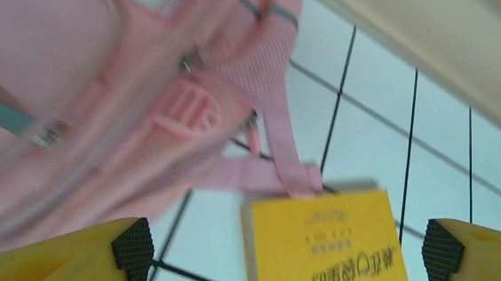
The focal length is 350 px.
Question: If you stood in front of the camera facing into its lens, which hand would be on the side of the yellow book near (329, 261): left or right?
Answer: Left

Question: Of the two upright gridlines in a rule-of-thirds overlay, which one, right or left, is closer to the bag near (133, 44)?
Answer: Left

